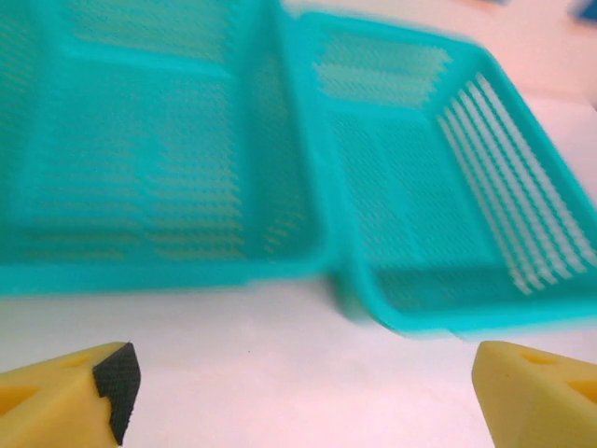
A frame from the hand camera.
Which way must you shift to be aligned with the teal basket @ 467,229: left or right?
Right.
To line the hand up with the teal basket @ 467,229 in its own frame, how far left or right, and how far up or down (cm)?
19.0 cm to the right and 11.5 cm down.
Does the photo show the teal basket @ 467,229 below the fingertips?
No.
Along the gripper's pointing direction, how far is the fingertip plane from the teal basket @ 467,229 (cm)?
Around 30.7 cm.
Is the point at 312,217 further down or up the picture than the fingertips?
Up.
